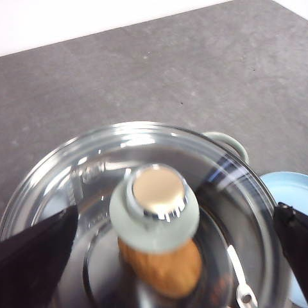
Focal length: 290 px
If I'm looking through this camera, how far away is the potato seen at (163, 270), in cm?
=> 27.2 centimeters
Now find how far the surface at (84, 278) is from the potato seen at (163, 270). I need it in cm.
=> 9.7 centimeters
I'd like the distance from the camera to the knob seen at (154, 208). I need it in cm.
=> 20.9 centimeters
How far into the scene is the surface at (84, 278), counting from the camera, in cm?
=> 31.8 centimeters
In this picture, how far from the camera is the lid seen at (141, 212), in cm?
=> 21.1 centimeters
